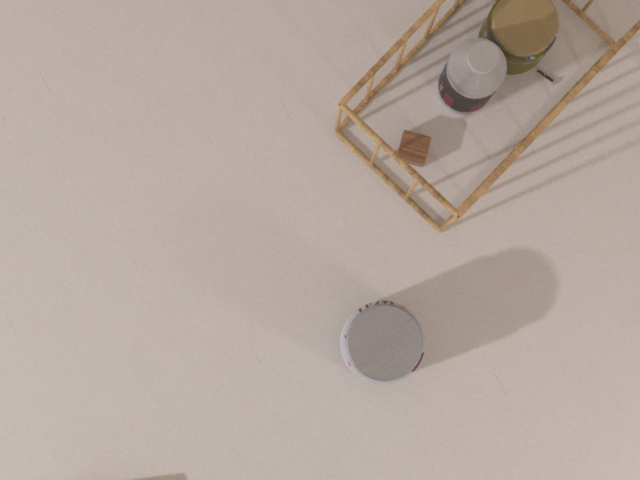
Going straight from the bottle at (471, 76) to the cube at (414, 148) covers 0.4 ft.
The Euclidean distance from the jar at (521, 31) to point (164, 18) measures 1.2 ft.
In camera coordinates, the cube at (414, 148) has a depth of 5.0 ft.
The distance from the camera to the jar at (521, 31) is 4.8 ft.
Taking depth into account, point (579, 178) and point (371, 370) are 1.0 ft apart.
